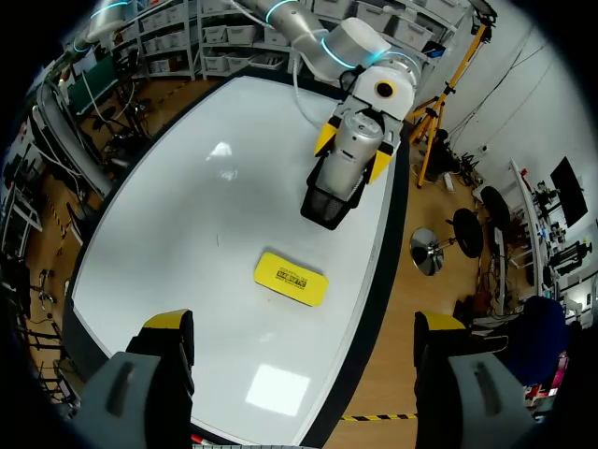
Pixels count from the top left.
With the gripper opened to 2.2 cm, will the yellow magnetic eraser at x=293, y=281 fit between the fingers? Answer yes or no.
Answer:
No
